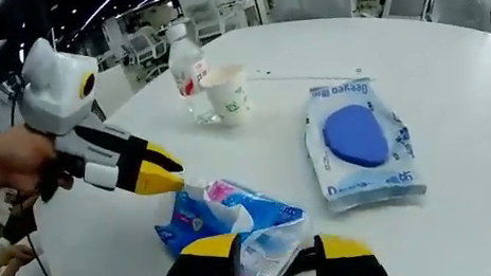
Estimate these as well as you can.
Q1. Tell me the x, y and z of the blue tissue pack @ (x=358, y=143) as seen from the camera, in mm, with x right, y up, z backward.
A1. (102, -9, -260)

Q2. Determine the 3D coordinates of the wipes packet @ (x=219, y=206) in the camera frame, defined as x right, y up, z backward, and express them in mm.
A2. (-43, -56, -167)

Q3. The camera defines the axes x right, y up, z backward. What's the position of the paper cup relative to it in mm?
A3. (-73, 75, -316)

